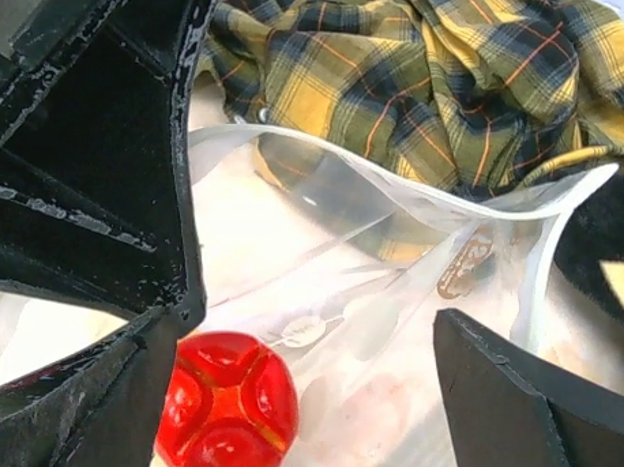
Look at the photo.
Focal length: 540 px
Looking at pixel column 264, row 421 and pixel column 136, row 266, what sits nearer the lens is pixel column 136, row 266.
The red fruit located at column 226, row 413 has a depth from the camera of 19.2 cm.
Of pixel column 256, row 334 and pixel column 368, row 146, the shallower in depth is pixel column 256, row 334.
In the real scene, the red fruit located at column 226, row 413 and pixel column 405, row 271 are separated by 23.0 cm, point to point.
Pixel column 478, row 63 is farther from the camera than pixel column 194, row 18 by 32.9 cm.
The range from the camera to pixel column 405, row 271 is 39.6 cm.
